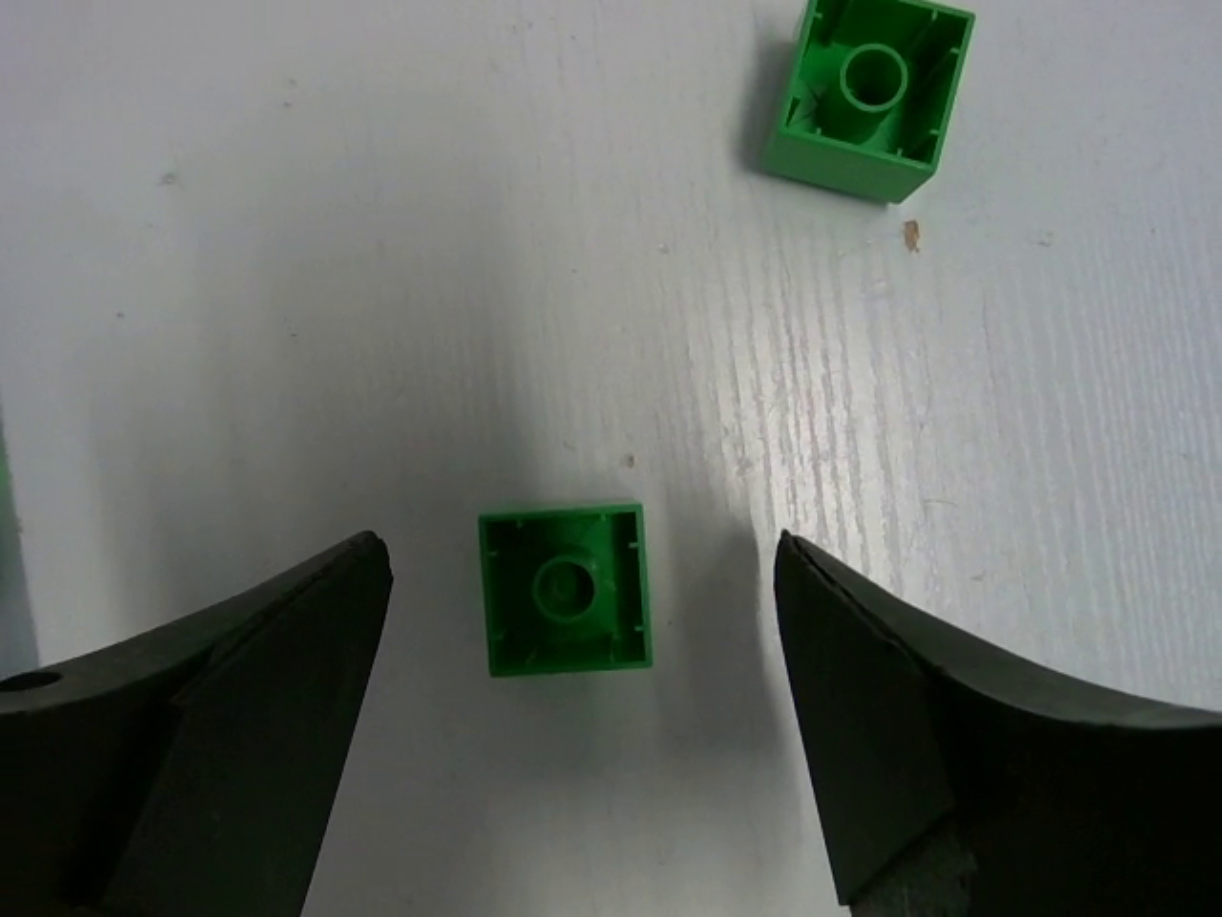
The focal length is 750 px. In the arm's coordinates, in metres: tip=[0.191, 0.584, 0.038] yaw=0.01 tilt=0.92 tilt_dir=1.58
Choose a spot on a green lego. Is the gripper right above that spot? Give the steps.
Green lego: pixel (860, 132)
Going straight down, the gripper lands at: (579, 553)
Offset right in the image: about 0.055 m
Offset up in the image: about 0.084 m
Image right, in the arm's axes = (cos(yaw), sin(yaw)) = (cos(0.01), sin(0.01)) = (1.000, 0.010)
Image up, in the arm's axes = (-sin(yaw), cos(yaw)) = (-0.010, 1.000)
Move = offset right * image right + offset up * image up = 0.055 * (1.000, 0.010) + 0.084 * (-0.010, 1.000) = (0.054, 0.085) m
Goal = tip + move = (0.191, 0.584) + (0.054, 0.085) = (0.245, 0.669) m
Length of the move = sqrt(0.054^2 + 0.085^2) = 0.101 m
Lined up (within 0.02 m)? 0.101 >= 0.02, so no
